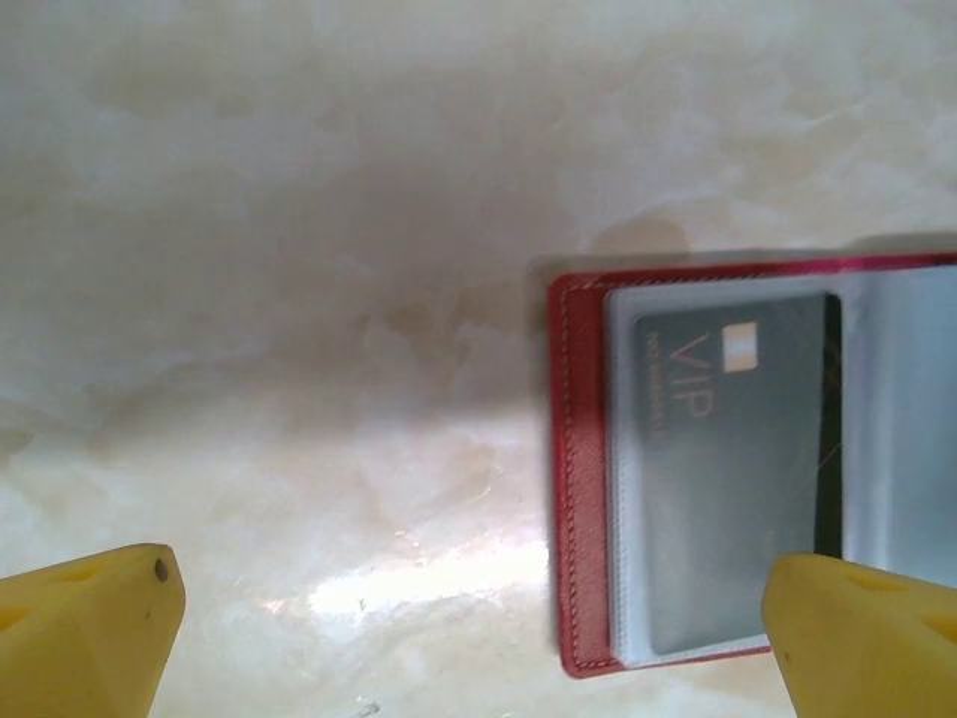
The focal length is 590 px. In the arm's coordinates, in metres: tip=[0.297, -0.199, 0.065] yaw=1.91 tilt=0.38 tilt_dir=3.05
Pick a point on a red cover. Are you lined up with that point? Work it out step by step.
Red cover: at (576, 295)
Spot straight below the gripper: (438, 478)
Error right in the picture ~ 0.032 m
Error up in the picture ~ 0.045 m
Picture right, in the arm's axes = (cos(yaw), sin(yaw)) = (cos(1.91), sin(1.91)) = (-0.333, 0.943)
Picture up, in the arm's axes = (-sin(yaw), cos(yaw)) = (-0.943, -0.333)
Move = error right * picture right + error up * picture up = 0.032 * (-0.333, 0.943) + 0.045 * (-0.943, -0.333) = (-0.053, 0.015) m
Goal = tip + move = (0.297, -0.199) + (-0.053, 0.015) = (0.244, -0.184) m
Length of the move = sqrt((-0.053)**2 + 0.015**2) = 0.055 m
Lined up (within 0.02 m)? 0.055 >= 0.02, so no
